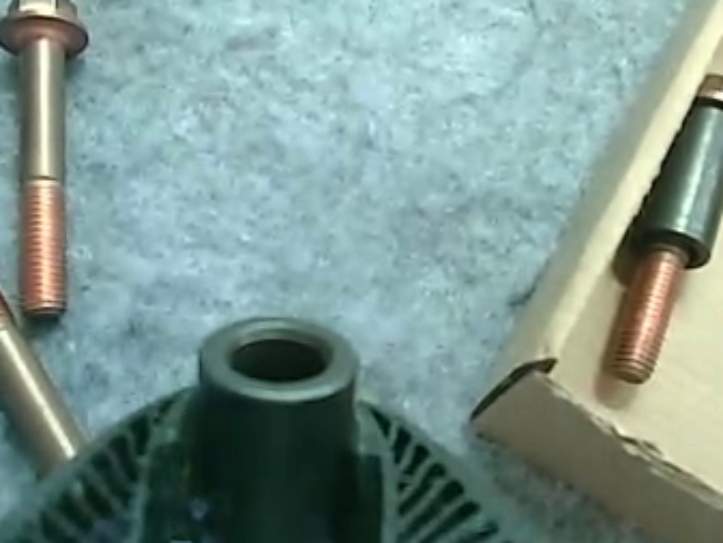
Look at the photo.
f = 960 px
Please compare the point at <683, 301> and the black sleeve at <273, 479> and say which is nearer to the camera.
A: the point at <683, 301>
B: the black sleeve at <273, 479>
B: the black sleeve at <273, 479>
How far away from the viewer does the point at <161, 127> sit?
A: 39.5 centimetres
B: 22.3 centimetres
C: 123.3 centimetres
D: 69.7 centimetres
B: 22.3 centimetres
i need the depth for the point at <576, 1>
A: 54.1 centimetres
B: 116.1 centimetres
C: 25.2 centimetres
C: 25.2 centimetres
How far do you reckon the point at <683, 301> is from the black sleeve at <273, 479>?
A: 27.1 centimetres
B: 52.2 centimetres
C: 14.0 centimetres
C: 14.0 centimetres
